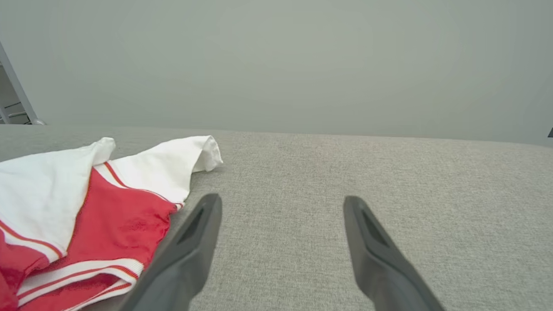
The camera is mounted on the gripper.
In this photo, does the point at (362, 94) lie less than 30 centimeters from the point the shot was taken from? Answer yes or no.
No

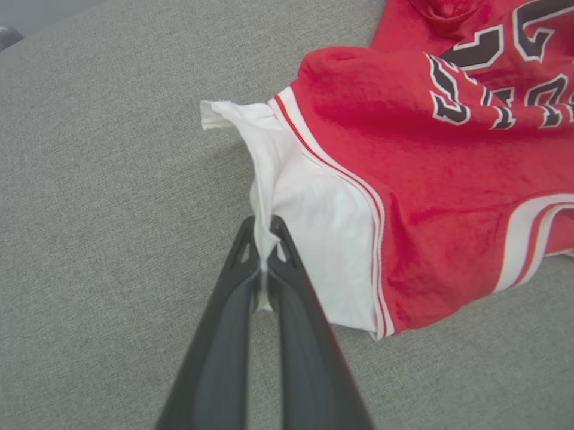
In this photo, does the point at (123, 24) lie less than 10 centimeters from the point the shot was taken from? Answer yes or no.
No

